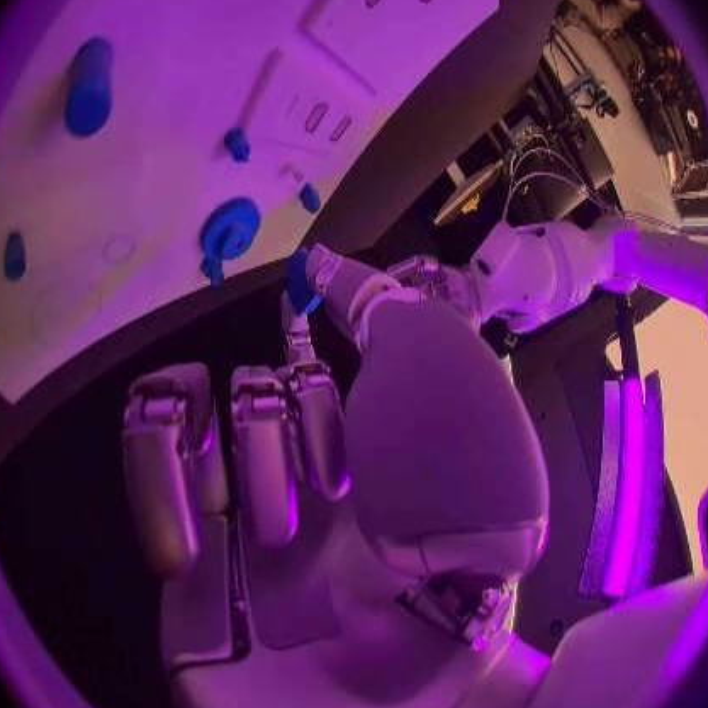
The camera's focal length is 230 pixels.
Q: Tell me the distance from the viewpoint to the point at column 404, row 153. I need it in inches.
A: I'd say 12.0 in.
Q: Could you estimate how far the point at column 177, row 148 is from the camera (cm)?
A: Approximately 8.9 cm.
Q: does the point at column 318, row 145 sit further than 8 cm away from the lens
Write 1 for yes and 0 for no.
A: 1
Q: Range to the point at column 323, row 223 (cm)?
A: Its depth is about 34.2 cm.
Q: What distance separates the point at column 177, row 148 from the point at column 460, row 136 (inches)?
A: It's about 20.2 in.
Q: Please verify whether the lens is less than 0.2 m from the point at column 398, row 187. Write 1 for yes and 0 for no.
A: 0
